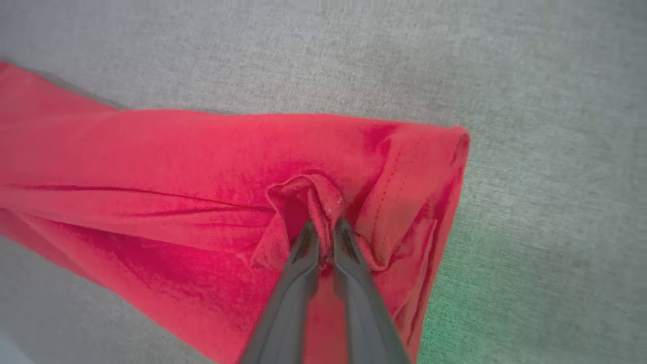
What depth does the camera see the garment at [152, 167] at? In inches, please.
approximately 5.1 in
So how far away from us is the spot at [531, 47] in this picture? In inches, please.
approximately 4.4 in
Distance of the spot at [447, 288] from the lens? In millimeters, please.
approximately 107 mm
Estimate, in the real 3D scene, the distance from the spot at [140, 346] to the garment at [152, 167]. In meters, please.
approximately 0.108 m
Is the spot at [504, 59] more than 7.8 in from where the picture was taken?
no
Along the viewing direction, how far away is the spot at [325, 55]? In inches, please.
approximately 5.1 in
